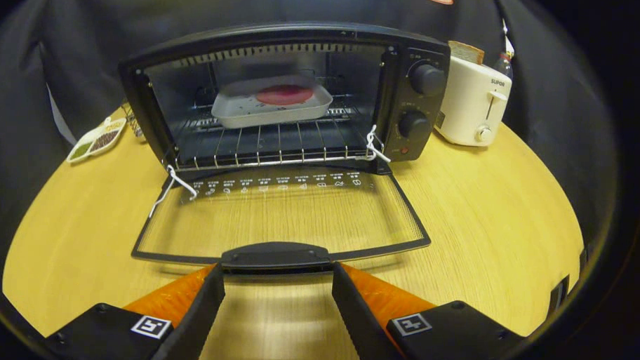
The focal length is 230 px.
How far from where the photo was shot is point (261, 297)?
164 mm

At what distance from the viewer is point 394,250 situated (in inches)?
6.52

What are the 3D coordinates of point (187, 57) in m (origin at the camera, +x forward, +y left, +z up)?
(0.137, 0.105, 0.118)

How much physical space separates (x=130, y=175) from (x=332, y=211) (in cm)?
31.6

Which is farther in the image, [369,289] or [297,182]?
[297,182]

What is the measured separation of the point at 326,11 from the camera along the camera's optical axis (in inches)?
18.54

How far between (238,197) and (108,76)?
80.9 centimetres

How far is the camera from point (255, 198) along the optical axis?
248 millimetres

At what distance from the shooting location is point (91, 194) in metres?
0.228

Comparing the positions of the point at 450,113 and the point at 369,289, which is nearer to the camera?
the point at 369,289

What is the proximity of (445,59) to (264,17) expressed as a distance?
1.816 ft

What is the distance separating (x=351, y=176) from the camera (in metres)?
0.280

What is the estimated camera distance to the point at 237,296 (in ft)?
0.532

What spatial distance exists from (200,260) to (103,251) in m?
0.167

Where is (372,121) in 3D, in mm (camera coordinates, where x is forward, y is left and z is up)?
(245, -62, 75)

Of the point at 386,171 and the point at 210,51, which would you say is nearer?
the point at 210,51

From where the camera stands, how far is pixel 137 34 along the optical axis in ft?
1.228

